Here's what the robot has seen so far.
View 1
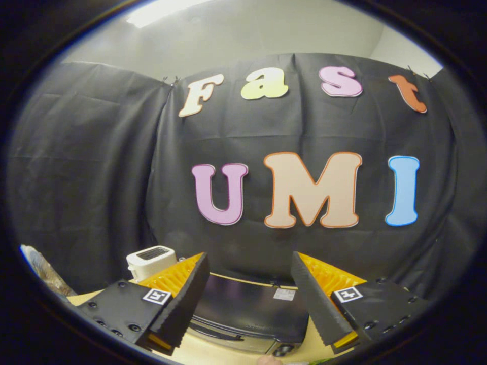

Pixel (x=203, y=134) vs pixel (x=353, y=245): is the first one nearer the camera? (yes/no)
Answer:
No
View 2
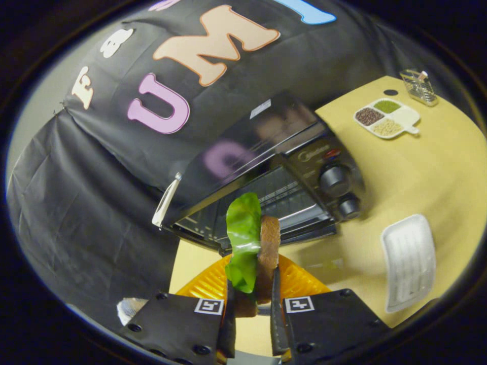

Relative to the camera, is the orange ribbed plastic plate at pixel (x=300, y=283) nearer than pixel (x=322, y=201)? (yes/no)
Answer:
Yes
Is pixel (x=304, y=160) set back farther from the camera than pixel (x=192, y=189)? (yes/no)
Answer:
No
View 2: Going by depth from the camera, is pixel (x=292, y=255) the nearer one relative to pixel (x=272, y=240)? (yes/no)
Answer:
No
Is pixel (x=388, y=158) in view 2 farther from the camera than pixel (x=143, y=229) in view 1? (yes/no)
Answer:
No
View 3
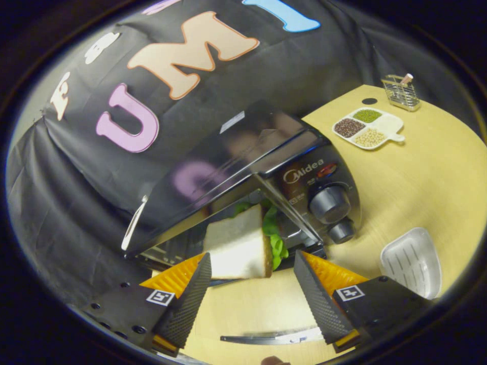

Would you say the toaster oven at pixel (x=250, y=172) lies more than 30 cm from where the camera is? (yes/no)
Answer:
No
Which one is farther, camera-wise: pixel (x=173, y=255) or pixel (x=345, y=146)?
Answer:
Pixel (x=345, y=146)
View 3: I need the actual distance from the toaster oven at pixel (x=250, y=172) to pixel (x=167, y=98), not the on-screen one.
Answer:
54.9 cm
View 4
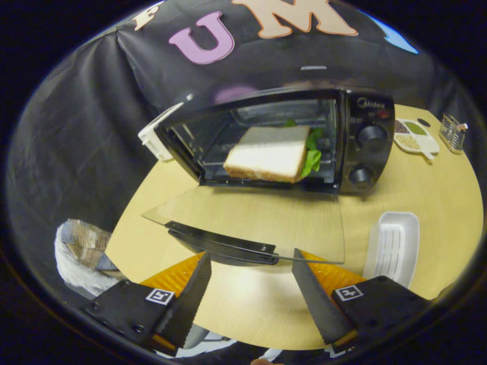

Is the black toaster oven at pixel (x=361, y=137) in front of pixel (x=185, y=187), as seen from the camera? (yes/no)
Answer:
Yes
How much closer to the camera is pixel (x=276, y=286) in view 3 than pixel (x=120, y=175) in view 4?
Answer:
43.5 cm
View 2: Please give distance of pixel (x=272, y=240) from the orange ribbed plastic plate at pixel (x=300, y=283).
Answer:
4.2 cm
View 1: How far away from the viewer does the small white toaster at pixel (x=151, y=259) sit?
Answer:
49.3 cm
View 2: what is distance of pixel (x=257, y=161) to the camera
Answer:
15.7 cm
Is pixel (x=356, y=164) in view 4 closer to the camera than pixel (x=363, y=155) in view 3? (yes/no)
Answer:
Yes
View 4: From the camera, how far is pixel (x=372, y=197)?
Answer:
21.3 cm
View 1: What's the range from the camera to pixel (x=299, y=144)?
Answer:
57.1 cm
